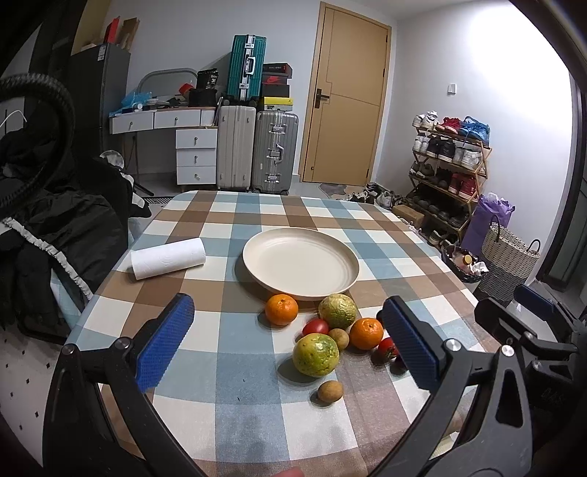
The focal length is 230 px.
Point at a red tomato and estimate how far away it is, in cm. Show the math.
Position in the image: (316, 325)
Edges: (303, 327), (328, 325)
Apparent span = √((328 - 303)² + (327 - 325)²) = 25 px
True span ≈ 2.9 cm
Depth = focal length · true span / apparent span = 230 · 2.9 / 25 = 26.7 cm
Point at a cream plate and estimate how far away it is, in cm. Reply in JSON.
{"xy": [304, 264], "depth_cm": 39.7}
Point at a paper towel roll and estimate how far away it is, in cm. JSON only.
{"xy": [170, 257], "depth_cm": 31.6}
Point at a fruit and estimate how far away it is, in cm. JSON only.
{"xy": [314, 355], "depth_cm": 19.2}
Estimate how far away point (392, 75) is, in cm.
203.4
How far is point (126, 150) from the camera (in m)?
1.737
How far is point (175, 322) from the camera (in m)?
0.086
